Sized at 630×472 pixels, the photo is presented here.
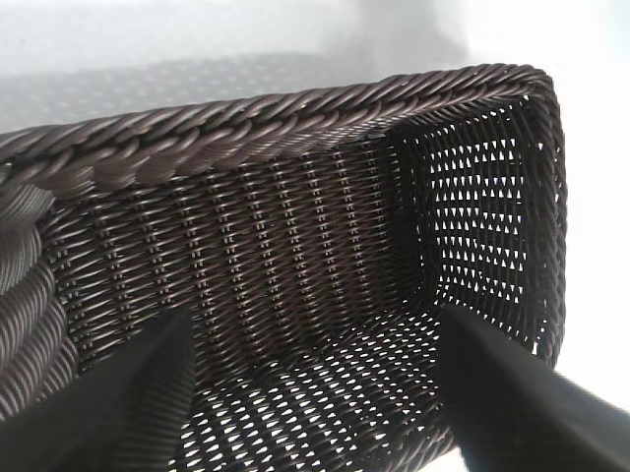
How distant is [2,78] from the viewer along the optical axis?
0.223 metres

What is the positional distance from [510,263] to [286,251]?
0.128 metres

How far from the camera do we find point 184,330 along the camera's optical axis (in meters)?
0.109

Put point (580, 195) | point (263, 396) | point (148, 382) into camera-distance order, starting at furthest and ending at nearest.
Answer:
point (580, 195) → point (263, 396) → point (148, 382)

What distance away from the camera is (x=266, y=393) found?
27.9 cm

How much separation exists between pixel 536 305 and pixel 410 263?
84 millimetres

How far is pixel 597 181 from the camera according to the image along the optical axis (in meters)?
0.447

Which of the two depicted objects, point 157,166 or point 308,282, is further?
point 308,282

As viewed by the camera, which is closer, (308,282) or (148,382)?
(148,382)

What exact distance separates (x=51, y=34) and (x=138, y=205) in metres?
0.084

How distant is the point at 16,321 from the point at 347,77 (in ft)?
0.705

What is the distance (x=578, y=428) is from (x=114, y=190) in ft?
0.734

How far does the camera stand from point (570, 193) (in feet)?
1.411

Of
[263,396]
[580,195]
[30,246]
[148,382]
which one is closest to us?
[148,382]

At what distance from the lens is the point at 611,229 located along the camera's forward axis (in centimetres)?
46.9

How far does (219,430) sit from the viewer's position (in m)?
0.258

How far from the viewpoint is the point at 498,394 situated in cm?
9.2

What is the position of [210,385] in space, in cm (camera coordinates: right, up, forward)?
(-6.1, -9.0, 28.1)

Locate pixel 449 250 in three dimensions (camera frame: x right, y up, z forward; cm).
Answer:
(8.2, -1.7, 32.5)

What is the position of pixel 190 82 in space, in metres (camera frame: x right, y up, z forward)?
(-0.067, 0.073, 0.264)

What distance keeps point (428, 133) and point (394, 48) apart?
0.202ft

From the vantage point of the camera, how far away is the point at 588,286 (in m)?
0.462

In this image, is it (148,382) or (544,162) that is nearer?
(148,382)
